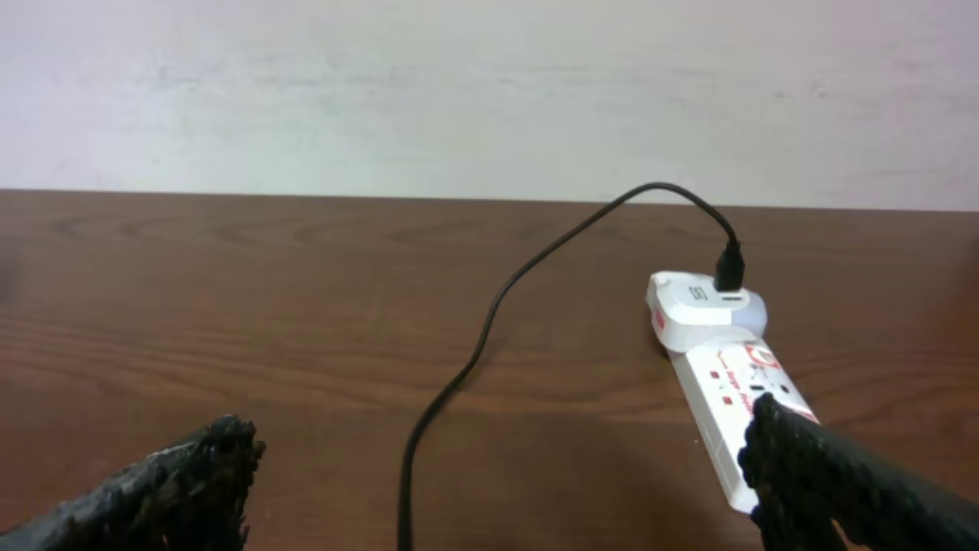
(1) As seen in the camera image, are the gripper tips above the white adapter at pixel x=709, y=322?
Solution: No.
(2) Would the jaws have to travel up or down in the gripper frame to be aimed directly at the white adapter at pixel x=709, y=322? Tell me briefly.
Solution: It's down in the gripper's frame.
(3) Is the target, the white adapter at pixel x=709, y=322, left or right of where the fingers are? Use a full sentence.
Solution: To center on the white adapter at pixel x=709, y=322, the arm must translate right.
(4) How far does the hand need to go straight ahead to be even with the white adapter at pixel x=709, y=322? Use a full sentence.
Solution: The axial distance from the jaws to the white adapter at pixel x=709, y=322 is 0.211m.
